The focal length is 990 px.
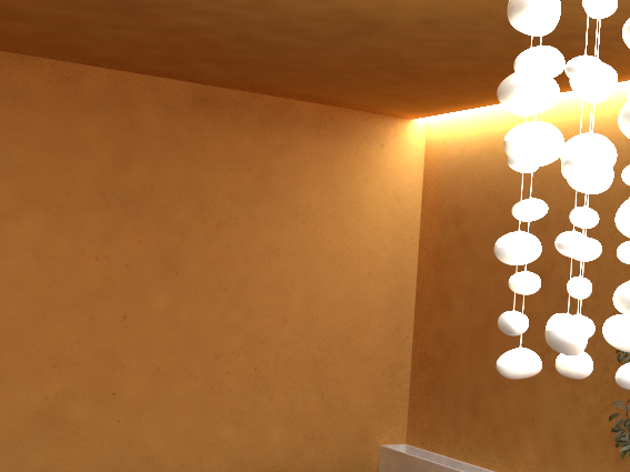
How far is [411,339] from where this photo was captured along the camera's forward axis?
7.88 m

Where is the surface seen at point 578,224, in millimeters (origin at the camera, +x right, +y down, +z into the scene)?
(724, -30, 2699)

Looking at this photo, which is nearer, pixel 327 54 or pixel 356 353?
pixel 327 54

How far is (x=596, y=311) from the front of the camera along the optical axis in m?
6.18

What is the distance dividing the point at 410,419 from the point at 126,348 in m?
2.44

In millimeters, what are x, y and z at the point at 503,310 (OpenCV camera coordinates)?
(1341, 529, 6950)

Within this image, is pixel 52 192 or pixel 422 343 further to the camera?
pixel 422 343

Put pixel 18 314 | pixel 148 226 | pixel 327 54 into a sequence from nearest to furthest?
pixel 327 54 < pixel 18 314 < pixel 148 226

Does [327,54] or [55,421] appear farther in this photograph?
[55,421]

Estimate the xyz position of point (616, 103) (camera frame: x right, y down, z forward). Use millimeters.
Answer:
(1886, -826, 6190)

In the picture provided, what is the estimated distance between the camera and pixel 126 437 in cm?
670

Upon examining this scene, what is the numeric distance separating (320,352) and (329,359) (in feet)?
0.32

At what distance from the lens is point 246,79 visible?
6.71m

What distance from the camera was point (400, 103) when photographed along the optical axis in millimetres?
7234

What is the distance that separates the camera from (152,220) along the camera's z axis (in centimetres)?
681

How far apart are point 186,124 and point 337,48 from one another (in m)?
1.69

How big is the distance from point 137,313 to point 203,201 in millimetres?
921

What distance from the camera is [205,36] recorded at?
5.56 meters

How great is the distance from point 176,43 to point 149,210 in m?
1.41

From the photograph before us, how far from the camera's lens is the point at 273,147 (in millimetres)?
7277

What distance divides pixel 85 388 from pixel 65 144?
1.61m

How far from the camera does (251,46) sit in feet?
18.8

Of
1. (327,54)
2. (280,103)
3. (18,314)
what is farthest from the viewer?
(280,103)
